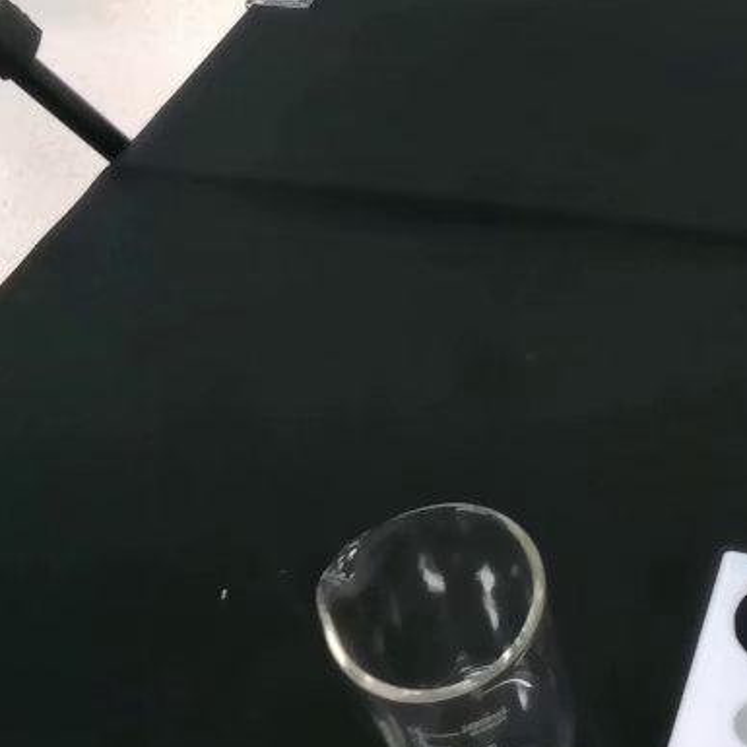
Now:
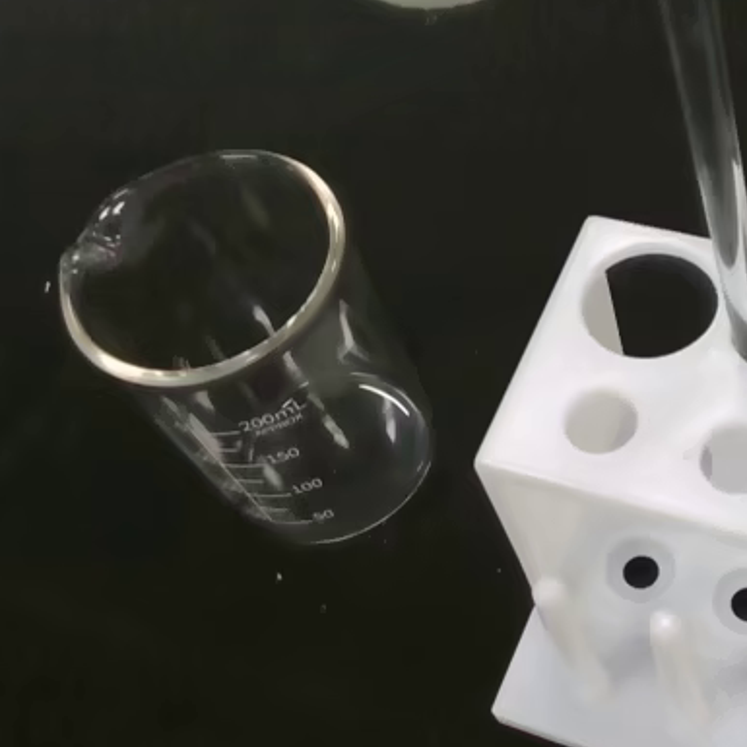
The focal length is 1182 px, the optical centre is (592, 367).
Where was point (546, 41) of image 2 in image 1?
[627, 375]
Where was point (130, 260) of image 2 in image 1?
[359, 592]
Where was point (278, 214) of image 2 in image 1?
[474, 551]
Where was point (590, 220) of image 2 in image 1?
[728, 554]
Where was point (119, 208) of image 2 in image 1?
[353, 552]
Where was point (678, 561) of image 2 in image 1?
out of view
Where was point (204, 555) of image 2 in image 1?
out of view
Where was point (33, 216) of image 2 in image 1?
[206, 533]
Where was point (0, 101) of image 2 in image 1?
[165, 431]
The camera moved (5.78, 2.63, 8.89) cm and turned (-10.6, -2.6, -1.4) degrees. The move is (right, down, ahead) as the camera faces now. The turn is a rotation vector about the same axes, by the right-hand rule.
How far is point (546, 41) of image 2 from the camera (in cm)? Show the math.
Same point in image 1: (627, 375)
Lens distortion: small
Without the rotation = (627, 375) rotated by (10.6, 2.6, 1.4) degrees = (684, 155)
Parallax in x = 684 − 546 = 138 px
Pixels from centre = 684 − 592 = 92 px
Depth = (focal length × move right − pixels from centre × move ahead) / parallax = (1182 × 5.78 − 92 × 8.89) / 138 = (6831.96 − 817.88) / 138 = 6014.08 / 138 = 43.6 cm
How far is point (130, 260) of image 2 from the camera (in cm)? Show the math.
Same point in image 1: (359, 592)
Lens distortion: small
Without the rotation = (359, 592) rotated by (10.6, 2.6, 1.4) degrees = (415, 365)
Parallax in x = 415 − 130 = 285 px
Pixels from centre = 415 − 592 = -177 px
Depth = (focal length × move right − pixels from centre × move ahead) / parallax = (1182 × 5.78 − (-177) × 8.89) / 285 = (6831.96 − (-1573.53)) / 285 = 8405.49 / 285 = 29.5 cm
